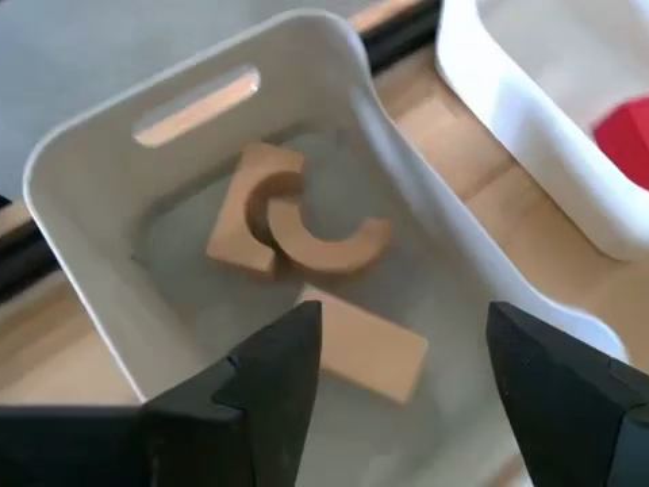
measured fingertip distance to the curved plain wood block at 329,257 - 4.0 inches
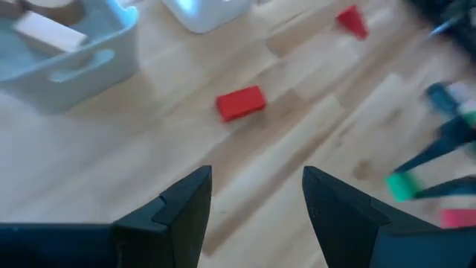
measured fingertip distance to the red block at 239,103 - 8.0 inches
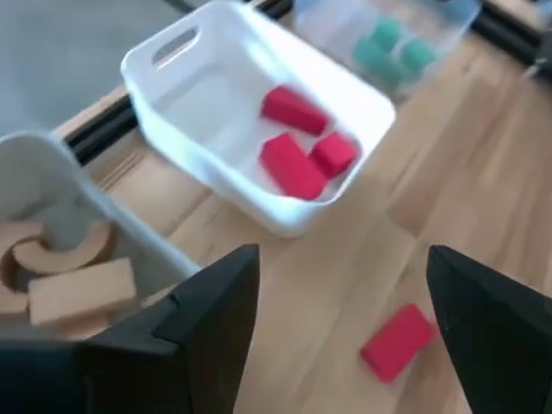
measured fingertip distance to the plain wood block at 83,292 - 9.0 inches
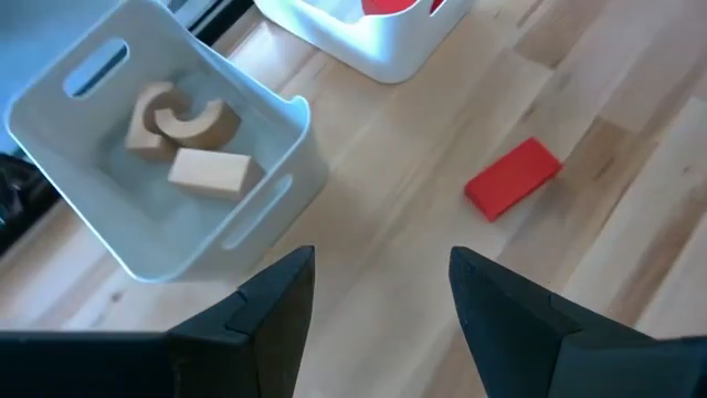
measured fingertip distance to the red block at 509,180 - 6.7 inches
